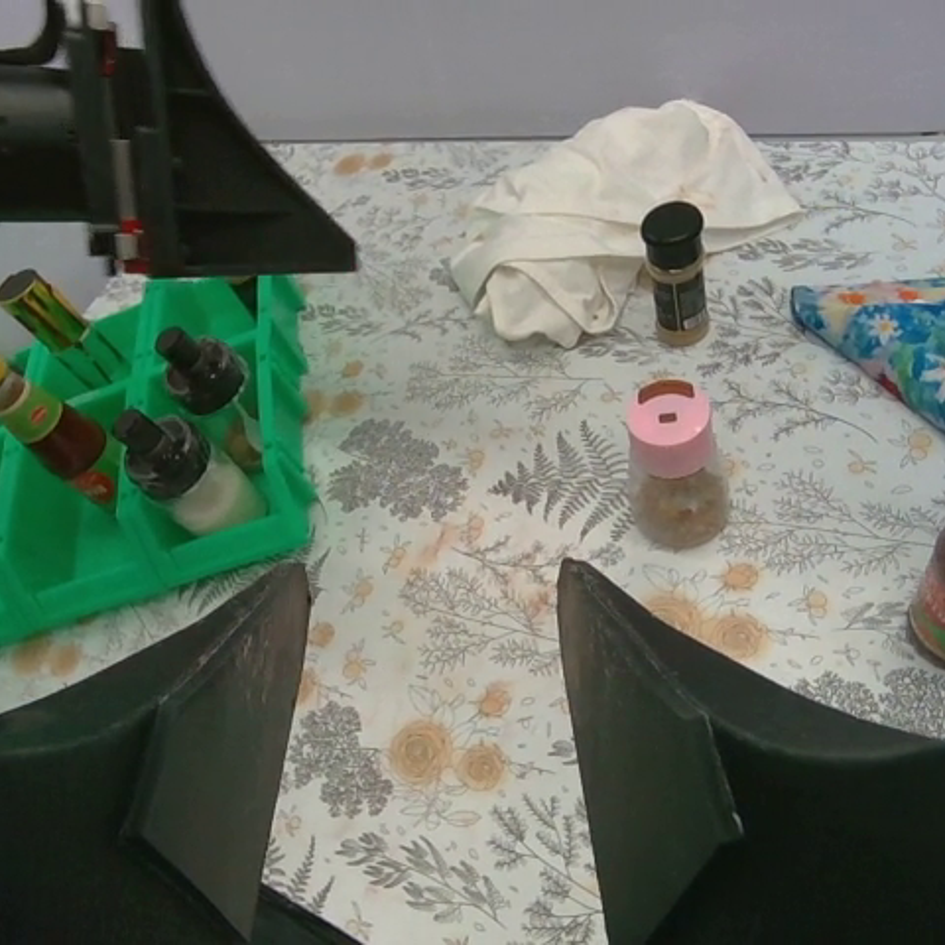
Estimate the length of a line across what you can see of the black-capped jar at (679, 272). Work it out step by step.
True size ≈ 3.6 cm
Endpoints: (648, 274), (701, 272)
Size in pixels = √((701 - 648)² + (274 - 272)²) = 53 px
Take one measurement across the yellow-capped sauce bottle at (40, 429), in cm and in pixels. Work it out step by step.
True size ≈ 4.2 cm
Endpoints: (28, 447), (60, 400)
Size in pixels = √((60 - 28)² + (447 - 400)²) = 57 px
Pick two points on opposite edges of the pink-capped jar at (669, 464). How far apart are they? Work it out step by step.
True size ≈ 5.1 cm
Endpoints: (630, 469), (720, 458)
Size in pixels = √((720 - 630)² + (469 - 458)²) = 91 px
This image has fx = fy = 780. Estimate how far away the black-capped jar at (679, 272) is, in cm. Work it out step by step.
Distance = focal length · true size / size in pixels = 780 · 3.6 / 53 = 53.0 cm
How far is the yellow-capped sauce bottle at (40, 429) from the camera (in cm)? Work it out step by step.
Distance = focal length · true size / size in pixels = 780 · 4.2 / 57 = 57.5 cm
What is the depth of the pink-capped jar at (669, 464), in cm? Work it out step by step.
Distance = focal length · true size / size in pixels = 780 · 5.1 / 91 = 43.7 cm
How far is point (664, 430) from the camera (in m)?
0.43
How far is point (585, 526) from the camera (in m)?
0.53
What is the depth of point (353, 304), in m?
0.74
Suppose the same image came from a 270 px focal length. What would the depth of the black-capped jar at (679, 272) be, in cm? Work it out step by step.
Distance = focal length · true size / size in pixels = 270 · 3.6 / 53 = 18.3 cm
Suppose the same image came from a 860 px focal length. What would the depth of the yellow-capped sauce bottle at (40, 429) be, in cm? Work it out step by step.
Distance = focal length · true size / size in pixels = 860 · 4.2 / 57 = 63.4 cm
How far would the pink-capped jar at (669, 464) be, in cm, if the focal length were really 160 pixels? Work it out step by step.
Distance = focal length · true size / size in pixels = 160 · 5.1 / 91 = 9.0 cm
